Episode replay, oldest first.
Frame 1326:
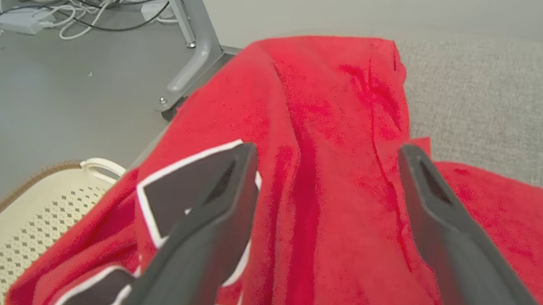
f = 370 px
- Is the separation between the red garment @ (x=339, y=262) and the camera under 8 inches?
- Yes
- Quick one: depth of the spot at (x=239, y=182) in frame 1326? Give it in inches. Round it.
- 4 inches
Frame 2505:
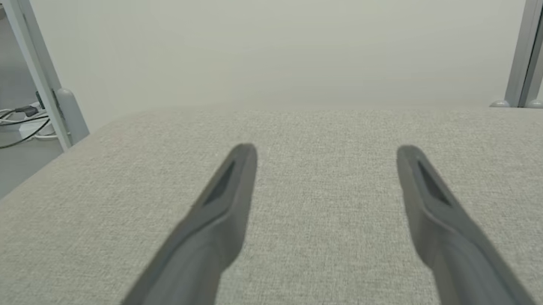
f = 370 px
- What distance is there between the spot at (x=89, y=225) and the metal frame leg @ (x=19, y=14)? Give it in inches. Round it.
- 32 inches
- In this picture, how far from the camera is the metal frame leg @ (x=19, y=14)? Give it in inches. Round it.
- 36 inches
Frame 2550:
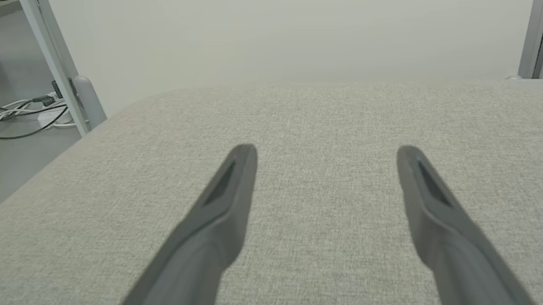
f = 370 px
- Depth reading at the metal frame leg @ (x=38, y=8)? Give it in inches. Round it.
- 36 inches
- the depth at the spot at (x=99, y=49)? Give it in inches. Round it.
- 36 inches
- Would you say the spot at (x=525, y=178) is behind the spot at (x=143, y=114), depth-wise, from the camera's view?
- No
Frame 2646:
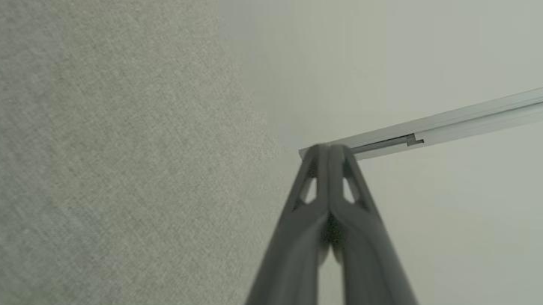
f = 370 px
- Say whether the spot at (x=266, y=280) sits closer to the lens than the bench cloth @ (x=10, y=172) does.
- Yes
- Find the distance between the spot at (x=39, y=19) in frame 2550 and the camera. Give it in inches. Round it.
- 36 inches
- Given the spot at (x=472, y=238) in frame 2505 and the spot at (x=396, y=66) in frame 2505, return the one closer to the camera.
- The spot at (x=472, y=238) in frame 2505
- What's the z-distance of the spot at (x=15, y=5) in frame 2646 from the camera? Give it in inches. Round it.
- 7 inches
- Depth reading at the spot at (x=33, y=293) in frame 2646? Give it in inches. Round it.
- 6 inches
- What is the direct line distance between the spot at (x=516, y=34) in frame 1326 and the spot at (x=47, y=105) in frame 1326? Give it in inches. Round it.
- 43 inches
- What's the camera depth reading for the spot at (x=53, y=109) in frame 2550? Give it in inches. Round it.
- 57 inches
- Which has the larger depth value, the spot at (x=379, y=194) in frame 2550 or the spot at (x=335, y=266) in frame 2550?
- The spot at (x=379, y=194) in frame 2550
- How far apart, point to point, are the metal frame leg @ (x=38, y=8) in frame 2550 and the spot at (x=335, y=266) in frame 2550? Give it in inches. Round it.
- 39 inches
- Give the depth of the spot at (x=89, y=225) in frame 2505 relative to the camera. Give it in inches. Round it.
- 12 inches
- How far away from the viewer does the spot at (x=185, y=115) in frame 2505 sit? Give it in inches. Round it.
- 18 inches
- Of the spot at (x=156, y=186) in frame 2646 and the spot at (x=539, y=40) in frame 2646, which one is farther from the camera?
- The spot at (x=539, y=40) in frame 2646
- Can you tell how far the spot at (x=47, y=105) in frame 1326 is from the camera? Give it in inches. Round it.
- 42 inches
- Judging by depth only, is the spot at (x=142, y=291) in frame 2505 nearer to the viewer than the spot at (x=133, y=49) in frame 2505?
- Yes
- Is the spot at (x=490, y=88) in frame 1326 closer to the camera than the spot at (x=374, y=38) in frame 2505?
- Yes
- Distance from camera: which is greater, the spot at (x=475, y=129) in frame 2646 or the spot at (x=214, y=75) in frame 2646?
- The spot at (x=475, y=129) in frame 2646
